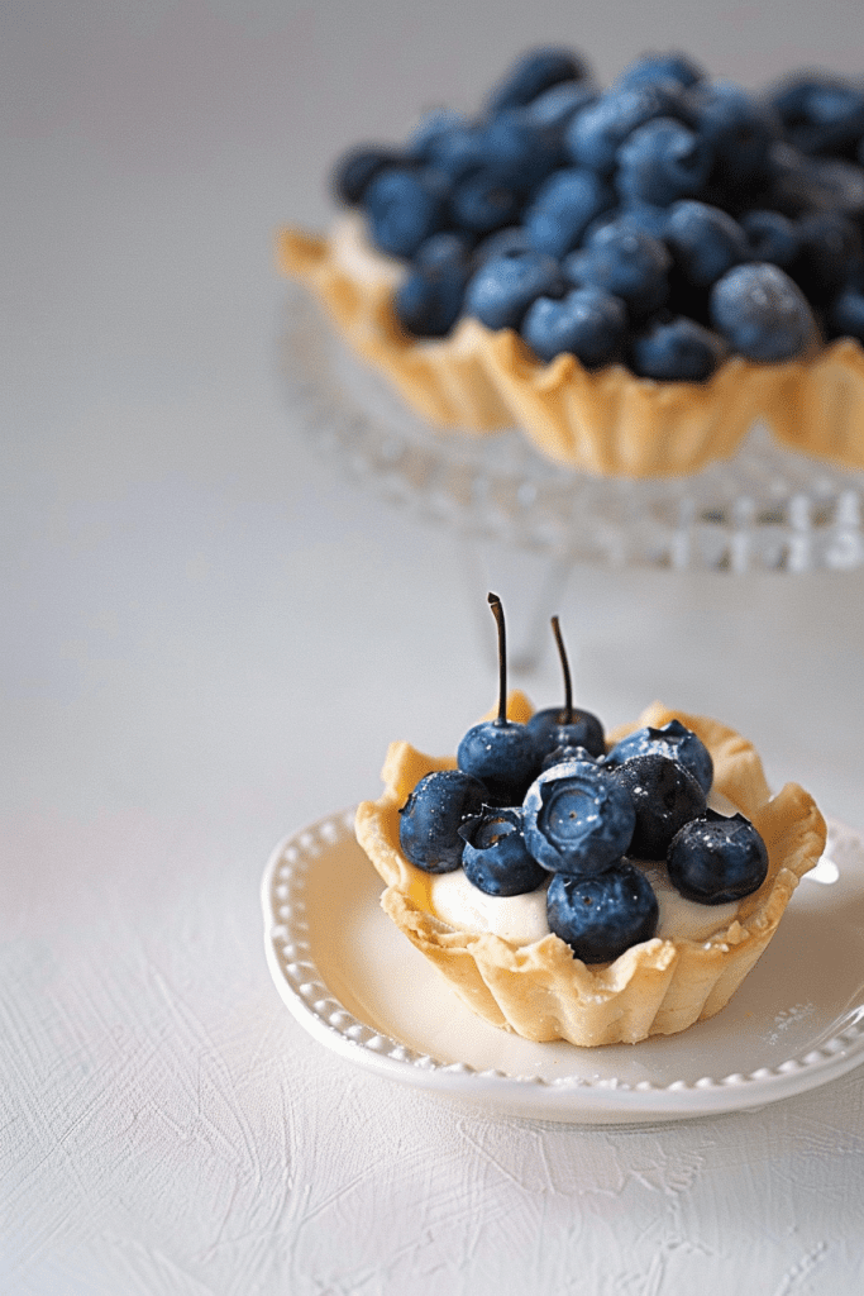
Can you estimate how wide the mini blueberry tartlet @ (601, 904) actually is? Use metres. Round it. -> 0.06
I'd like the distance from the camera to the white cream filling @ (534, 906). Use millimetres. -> 327
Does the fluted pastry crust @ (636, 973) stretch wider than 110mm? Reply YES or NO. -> NO
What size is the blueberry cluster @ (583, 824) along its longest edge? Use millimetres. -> 53
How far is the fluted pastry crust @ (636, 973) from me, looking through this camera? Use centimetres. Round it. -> 32
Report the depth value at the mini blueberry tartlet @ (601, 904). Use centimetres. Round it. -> 32
